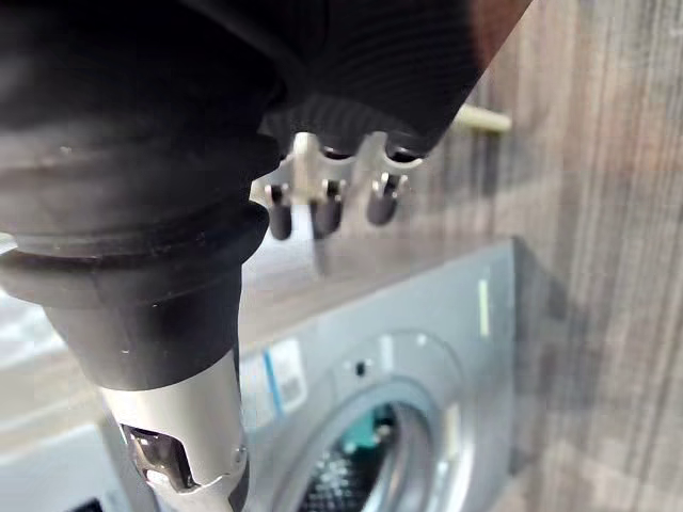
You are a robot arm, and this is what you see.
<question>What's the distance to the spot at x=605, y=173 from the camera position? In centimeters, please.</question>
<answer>49.7 cm</answer>
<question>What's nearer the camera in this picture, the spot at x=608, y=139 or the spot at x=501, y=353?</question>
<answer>The spot at x=608, y=139</answer>
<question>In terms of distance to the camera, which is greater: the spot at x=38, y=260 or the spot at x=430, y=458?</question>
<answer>The spot at x=430, y=458</answer>
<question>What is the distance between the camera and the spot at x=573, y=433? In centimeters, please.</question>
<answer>65.0 cm</answer>
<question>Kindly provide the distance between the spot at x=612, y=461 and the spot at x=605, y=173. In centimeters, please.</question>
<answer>54.2 cm</answer>
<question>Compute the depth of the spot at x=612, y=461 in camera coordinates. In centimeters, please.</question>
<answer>60.9 cm</answer>
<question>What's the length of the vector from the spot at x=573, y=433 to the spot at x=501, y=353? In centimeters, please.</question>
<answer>23.6 cm</answer>
